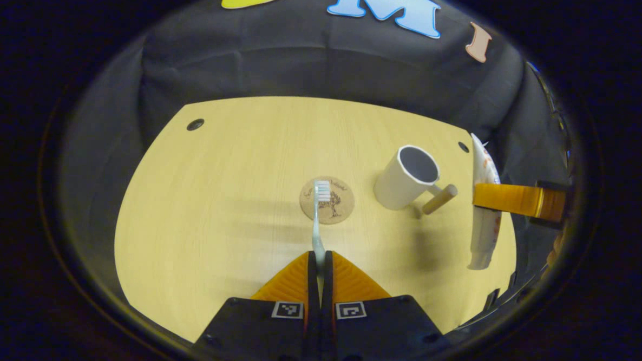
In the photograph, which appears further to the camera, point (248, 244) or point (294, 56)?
point (294, 56)

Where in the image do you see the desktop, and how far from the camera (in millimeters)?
[217,190], 283 millimeters

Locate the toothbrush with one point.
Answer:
(317, 222)

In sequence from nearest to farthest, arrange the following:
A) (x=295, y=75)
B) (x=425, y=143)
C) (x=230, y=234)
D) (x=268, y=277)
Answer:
(x=268, y=277) → (x=230, y=234) → (x=425, y=143) → (x=295, y=75)

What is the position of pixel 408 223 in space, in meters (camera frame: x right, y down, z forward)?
(0.165, 0.092, 0.282)

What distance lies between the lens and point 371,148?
1.271 feet

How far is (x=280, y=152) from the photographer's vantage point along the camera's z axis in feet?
1.145

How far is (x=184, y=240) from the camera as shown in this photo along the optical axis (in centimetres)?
21.6

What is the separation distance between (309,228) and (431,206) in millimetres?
214

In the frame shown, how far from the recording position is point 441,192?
227 millimetres

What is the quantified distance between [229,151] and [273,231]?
0.738 feet

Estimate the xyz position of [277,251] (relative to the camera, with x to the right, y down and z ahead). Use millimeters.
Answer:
(-67, 124, 236)

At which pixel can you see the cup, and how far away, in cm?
[407,176], 22.3 cm

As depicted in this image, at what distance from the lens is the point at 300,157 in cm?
34.7

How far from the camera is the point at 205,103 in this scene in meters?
0.459

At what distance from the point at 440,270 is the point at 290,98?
2.134ft

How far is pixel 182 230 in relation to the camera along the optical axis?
0.737 ft

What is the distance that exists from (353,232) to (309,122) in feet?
1.047

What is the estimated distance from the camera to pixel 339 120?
1.437ft

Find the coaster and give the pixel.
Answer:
(327, 201)
